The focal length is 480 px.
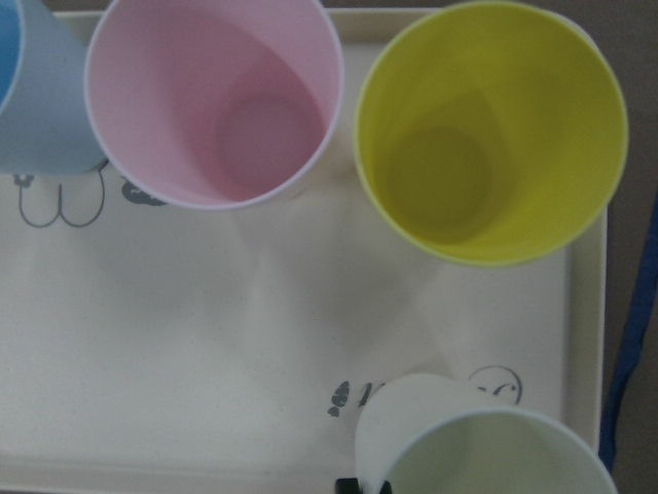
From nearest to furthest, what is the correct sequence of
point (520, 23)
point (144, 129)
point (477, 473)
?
point (520, 23)
point (144, 129)
point (477, 473)

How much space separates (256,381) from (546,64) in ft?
0.57

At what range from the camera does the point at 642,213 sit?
0.706ft

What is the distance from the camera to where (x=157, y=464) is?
22.3 centimetres

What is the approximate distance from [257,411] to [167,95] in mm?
142

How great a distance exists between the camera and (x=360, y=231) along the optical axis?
22.0 cm

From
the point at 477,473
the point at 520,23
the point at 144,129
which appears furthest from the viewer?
the point at 477,473

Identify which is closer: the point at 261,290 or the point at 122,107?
the point at 122,107

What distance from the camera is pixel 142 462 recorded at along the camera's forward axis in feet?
0.73

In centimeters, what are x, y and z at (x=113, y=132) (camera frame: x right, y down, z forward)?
(-6.5, -3.6, 14.5)

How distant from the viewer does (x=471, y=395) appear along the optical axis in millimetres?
167

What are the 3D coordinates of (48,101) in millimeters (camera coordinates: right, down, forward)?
(-94, -49, 159)

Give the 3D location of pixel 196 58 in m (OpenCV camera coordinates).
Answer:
(-0.050, -0.072, 0.180)

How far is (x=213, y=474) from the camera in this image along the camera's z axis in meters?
0.22

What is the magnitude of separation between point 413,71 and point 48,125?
127mm

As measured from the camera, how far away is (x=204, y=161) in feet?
0.68

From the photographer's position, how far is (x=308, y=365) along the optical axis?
0.724ft

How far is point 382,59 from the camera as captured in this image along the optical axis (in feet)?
0.44

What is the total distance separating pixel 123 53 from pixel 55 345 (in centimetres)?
14.7

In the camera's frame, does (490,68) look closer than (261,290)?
Yes

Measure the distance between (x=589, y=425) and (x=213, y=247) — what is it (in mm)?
186

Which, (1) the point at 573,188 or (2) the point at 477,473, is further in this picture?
(2) the point at 477,473

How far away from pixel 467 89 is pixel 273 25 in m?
0.07
